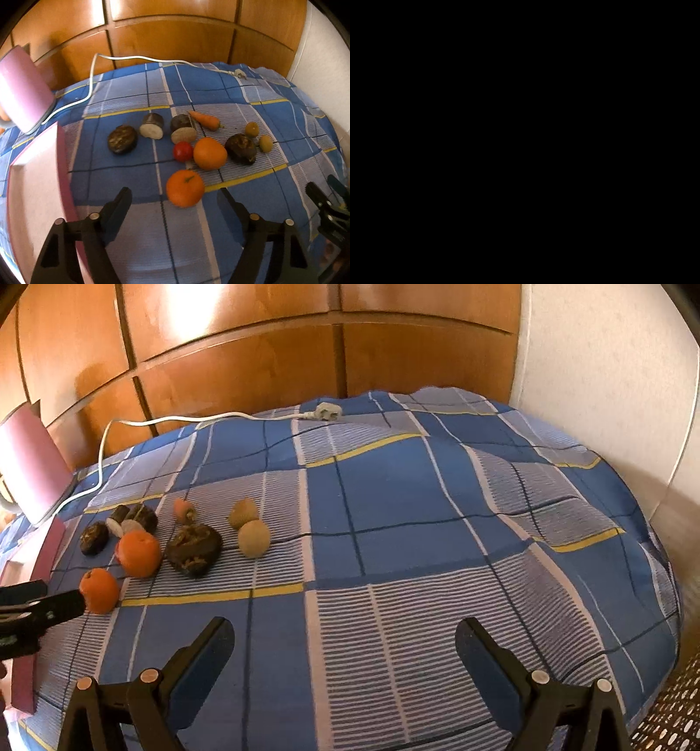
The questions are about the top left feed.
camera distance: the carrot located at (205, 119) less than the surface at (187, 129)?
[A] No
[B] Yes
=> A
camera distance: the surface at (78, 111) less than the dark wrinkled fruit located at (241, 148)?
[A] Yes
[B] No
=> B
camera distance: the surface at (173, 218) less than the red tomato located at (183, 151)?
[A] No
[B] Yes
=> B
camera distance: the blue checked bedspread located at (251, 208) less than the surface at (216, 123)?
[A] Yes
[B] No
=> A
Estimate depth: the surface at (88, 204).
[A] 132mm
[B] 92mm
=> A
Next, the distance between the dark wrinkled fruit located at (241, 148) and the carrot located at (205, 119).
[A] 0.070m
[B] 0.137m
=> A
